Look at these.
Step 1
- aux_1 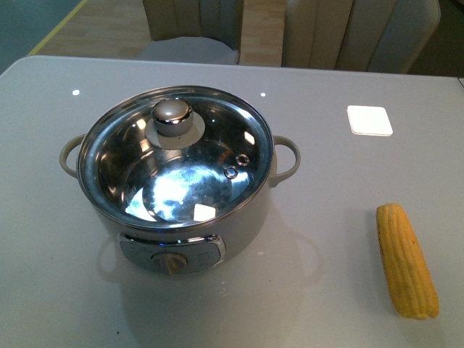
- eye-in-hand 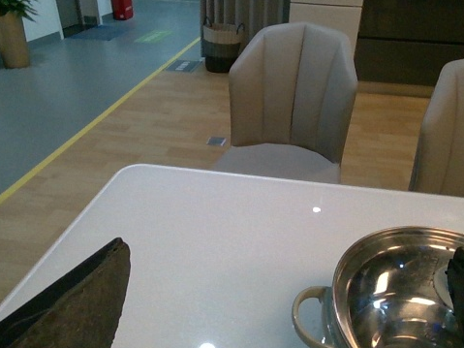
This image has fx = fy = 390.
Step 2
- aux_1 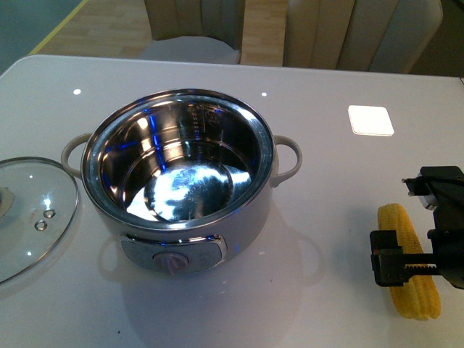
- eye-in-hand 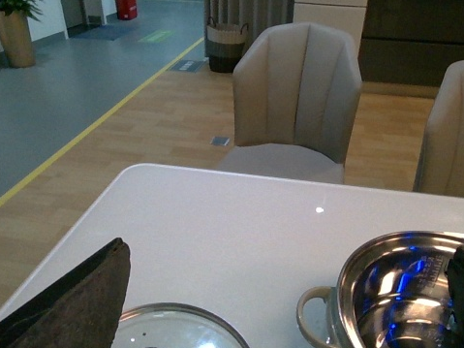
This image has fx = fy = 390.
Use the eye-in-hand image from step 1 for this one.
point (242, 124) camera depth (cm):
152.4
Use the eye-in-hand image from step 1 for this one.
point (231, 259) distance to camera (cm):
60.8
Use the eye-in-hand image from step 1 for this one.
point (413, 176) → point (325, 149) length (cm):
37.6
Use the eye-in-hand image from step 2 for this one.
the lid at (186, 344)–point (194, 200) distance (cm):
32.2
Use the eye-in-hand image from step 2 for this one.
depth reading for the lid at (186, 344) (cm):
47.0
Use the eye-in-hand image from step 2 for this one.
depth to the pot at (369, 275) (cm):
40.6
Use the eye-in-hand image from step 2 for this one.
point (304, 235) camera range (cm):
65.9
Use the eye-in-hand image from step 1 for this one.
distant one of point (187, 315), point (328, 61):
point (328, 61)
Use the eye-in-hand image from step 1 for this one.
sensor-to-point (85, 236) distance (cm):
65.8
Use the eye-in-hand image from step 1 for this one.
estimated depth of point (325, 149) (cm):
146.1
